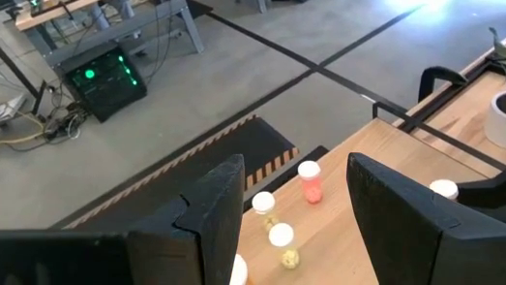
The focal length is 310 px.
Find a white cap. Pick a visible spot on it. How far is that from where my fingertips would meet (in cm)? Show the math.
Where the fingertips would meet: at (295, 168), depth ≈ 11.0 cm
White cap: at (281, 232), depth ≈ 33.9 cm
Ahead = object depth - fingertip depth = 33.9 - 11.0 = 22.9 cm
Right of the fingertips ≈ 0.6 cm
Down from the fingertips ≈ 10.9 cm
Total distance = √(ahead² + right² + down²) = √(22.9² + 0.6² + 10.9²) = 25.4 cm
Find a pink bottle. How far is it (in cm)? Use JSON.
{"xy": [309, 170], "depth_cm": 39.7}
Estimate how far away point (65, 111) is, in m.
2.664
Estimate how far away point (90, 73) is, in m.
2.351
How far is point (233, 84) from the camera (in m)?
2.481
